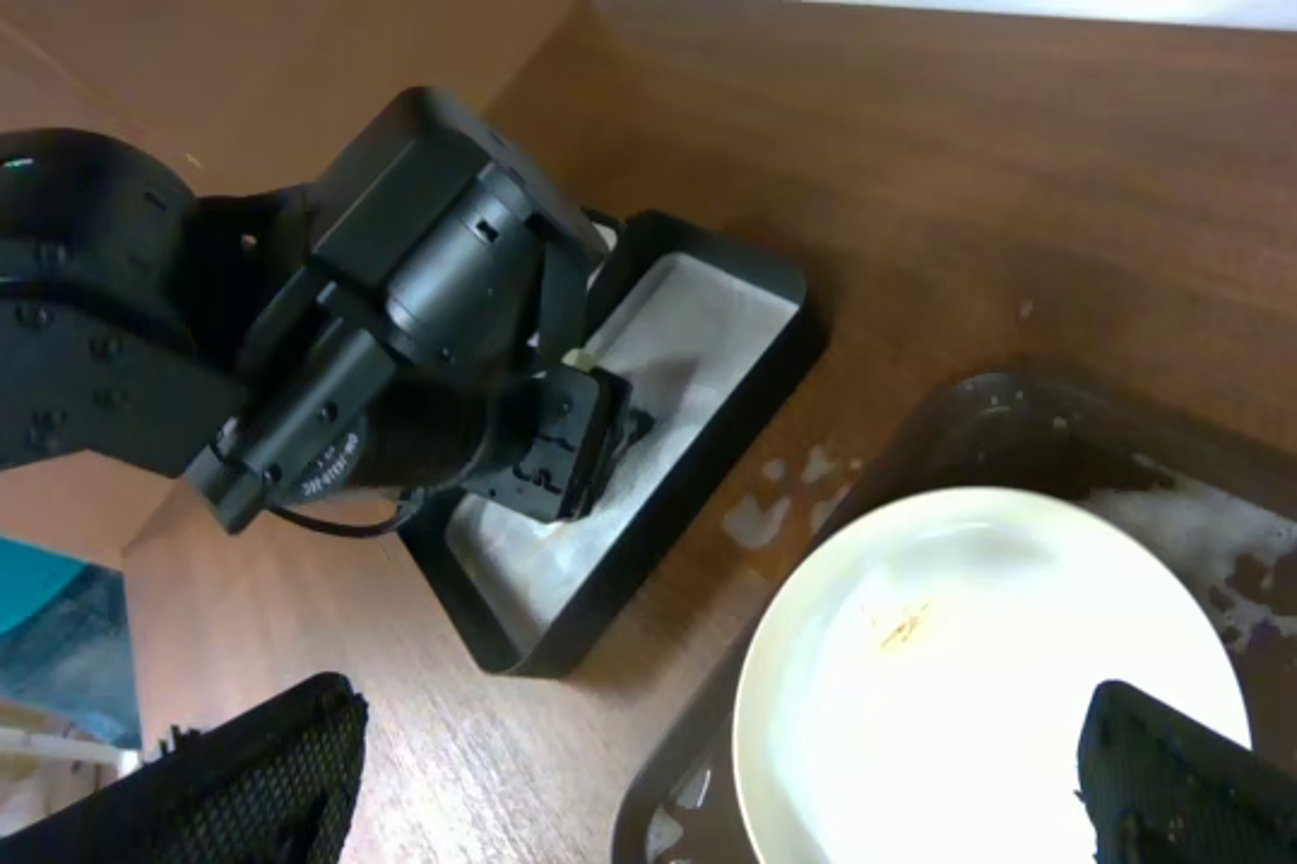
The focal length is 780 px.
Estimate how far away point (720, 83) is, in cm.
64.0
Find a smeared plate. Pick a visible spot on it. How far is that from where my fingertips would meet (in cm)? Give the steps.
Where the fingertips would meet: at (715, 717), depth ≈ 9.5 cm
Smeared plate: at (946, 629), depth ≈ 32.4 cm
Ahead = object depth - fingertip depth = 32.4 - 9.5 = 22.9 cm
Right of the fingertips ≈ 9.6 cm
Down from the fingertips ≈ 4.8 cm
Straight-line distance = √(ahead² + right² + down²) = √(22.9² + 9.6² + 4.8²) = 25.3 cm
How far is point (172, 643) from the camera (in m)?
0.676
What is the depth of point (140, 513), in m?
0.831
